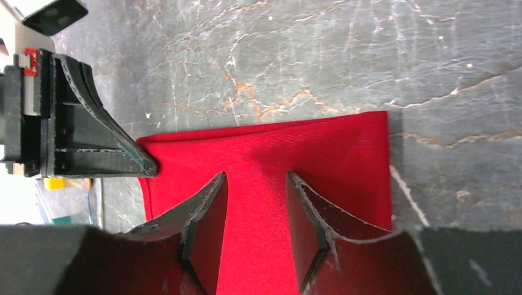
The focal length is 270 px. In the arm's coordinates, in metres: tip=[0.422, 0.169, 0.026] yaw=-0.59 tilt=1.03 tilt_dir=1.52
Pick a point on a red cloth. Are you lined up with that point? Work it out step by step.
Red cloth: at (332, 149)
Going straight down, the gripper lands at: (273, 174)
Error right in the image ≈ 0.039 m
Error up in the image ≈ 0.018 m
Image right, in the arm's axes = (cos(yaw), sin(yaw)) = (cos(-0.59), sin(-0.59)) = (0.831, -0.556)
Image up, in the arm's axes = (-sin(yaw), cos(yaw)) = (0.556, 0.831)
Move = error right × image right + error up × image up = 0.039 × (0.831, -0.556) + 0.018 × (0.556, 0.831) = (0.042, -0.007) m
New position = tip + move = (0.422, 0.169) + (0.042, -0.007) = (0.464, 0.162) m
Distance to move = √(0.042² + (-0.007)²) = 0.043 m
Lined up (within 0.02 m)? 0.043 ≥ 0.02, so no
